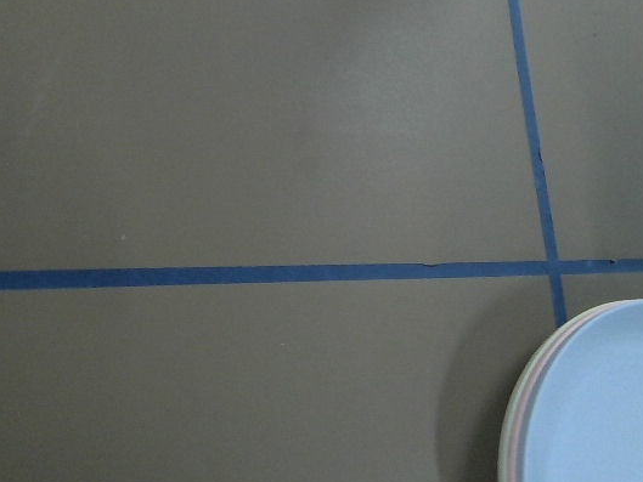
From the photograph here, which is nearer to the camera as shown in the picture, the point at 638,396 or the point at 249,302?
the point at 249,302

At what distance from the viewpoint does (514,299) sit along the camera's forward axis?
1.236 ft

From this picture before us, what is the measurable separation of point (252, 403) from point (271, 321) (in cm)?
4.7

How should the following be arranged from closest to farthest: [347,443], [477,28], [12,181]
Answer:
[12,181], [347,443], [477,28]

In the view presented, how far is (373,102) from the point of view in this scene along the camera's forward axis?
14.68 inches

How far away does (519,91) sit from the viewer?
41.0 centimetres

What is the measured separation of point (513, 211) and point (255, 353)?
20.2 centimetres

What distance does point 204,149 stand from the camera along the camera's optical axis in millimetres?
334

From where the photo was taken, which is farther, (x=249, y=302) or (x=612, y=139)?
(x=612, y=139)

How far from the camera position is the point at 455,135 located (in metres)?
0.387

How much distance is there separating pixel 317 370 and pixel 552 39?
30.8 cm

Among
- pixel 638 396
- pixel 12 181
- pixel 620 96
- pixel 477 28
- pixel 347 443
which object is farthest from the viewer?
pixel 620 96

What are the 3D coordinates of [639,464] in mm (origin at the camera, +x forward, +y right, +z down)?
(363, 207, 145)

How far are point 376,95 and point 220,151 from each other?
0.367 ft

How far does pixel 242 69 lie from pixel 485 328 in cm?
22.6

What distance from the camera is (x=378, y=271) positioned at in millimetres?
352

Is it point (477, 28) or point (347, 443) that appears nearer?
point (347, 443)

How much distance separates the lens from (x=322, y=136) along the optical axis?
14.08 inches

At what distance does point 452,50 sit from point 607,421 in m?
0.271

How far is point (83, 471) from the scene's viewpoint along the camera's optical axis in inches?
11.27

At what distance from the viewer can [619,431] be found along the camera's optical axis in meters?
0.364

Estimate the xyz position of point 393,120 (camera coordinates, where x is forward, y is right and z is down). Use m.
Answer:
(0.375, 0.048, -0.080)

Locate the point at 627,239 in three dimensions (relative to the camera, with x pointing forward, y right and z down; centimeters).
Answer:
(41.5, 22.7, -0.1)
